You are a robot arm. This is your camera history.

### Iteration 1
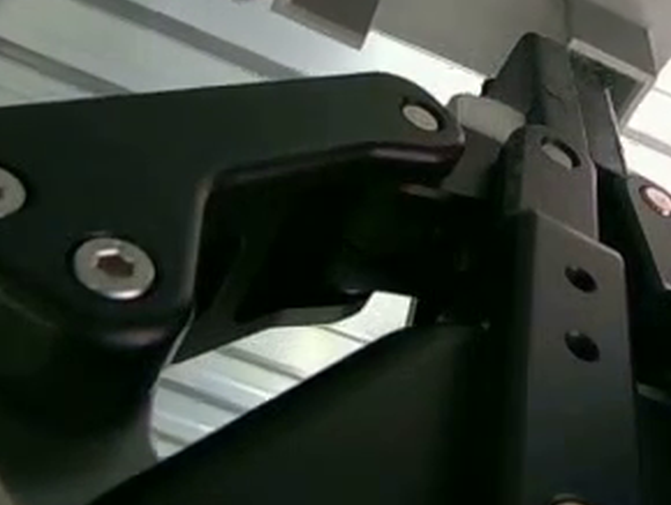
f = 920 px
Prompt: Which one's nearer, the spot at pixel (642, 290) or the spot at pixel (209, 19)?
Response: The spot at pixel (642, 290)

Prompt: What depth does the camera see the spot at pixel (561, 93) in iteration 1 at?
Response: 141mm


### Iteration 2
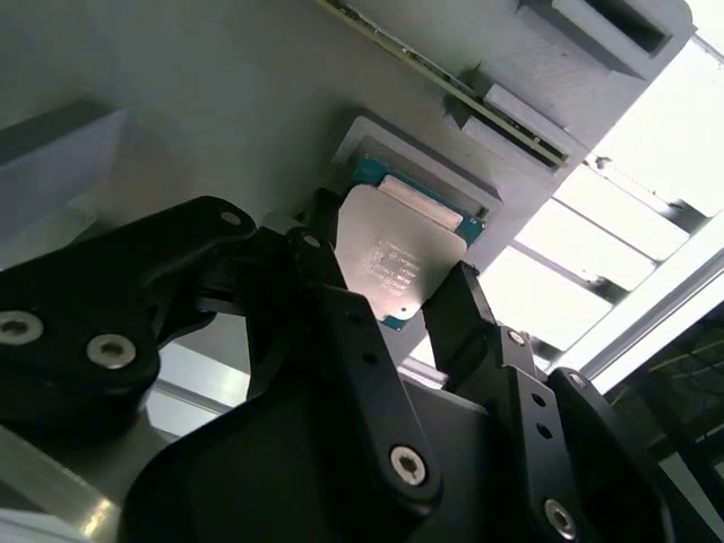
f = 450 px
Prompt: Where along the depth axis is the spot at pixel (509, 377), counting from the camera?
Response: 97mm


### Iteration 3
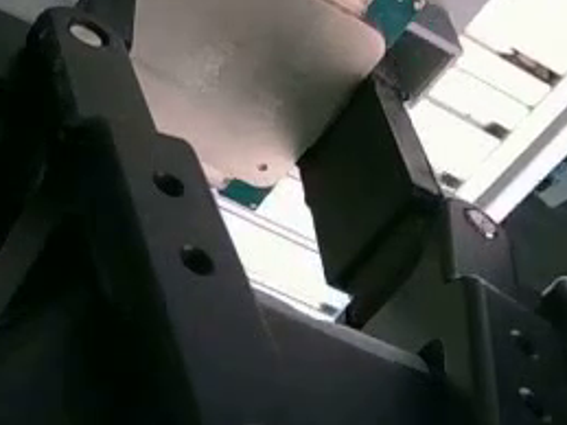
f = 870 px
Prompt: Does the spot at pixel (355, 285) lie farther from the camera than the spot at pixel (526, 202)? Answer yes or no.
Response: No

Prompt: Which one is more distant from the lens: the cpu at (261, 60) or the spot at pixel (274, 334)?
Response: The cpu at (261, 60)

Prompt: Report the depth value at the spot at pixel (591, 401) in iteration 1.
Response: 76mm


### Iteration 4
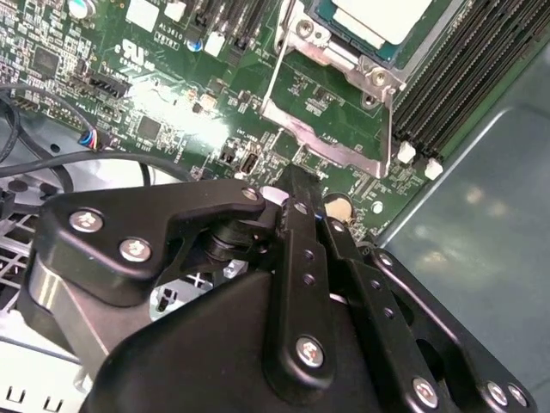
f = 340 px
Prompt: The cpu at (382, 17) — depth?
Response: 162mm


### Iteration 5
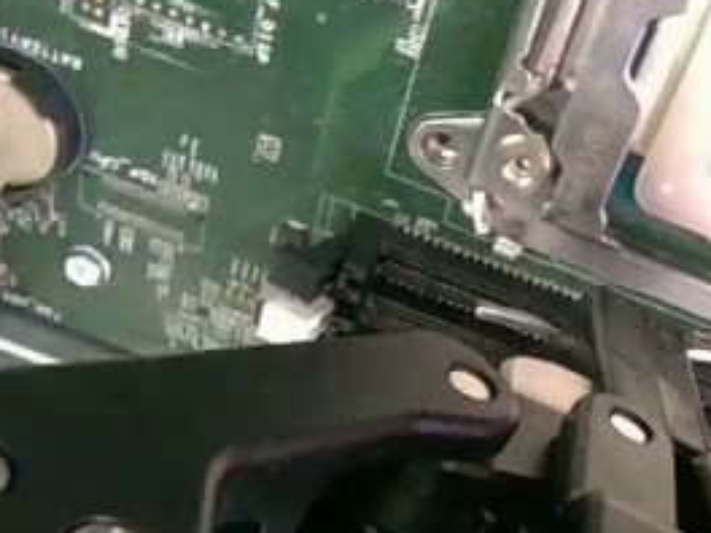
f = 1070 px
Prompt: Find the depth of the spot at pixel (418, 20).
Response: 158mm

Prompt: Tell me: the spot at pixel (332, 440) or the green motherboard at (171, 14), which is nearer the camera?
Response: The spot at pixel (332, 440)

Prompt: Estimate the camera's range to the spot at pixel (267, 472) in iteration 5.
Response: 89mm

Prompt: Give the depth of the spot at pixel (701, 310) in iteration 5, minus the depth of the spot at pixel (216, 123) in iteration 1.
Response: 71mm

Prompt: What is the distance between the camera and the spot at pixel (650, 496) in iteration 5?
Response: 104mm

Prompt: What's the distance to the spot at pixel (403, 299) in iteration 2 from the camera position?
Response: 152mm

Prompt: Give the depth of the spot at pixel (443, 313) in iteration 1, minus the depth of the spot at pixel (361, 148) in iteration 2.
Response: -31mm

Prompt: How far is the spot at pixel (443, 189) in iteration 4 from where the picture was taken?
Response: 203mm

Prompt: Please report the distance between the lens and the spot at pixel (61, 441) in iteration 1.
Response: 74mm

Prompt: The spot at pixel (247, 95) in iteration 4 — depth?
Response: 185mm

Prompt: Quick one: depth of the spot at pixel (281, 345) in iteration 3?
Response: 87mm

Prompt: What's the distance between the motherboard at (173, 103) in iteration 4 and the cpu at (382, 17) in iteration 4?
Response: 116mm

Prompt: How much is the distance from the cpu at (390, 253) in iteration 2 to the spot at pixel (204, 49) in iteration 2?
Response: 87mm

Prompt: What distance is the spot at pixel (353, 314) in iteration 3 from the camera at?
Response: 128mm

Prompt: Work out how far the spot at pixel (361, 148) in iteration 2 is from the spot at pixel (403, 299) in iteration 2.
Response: 51mm

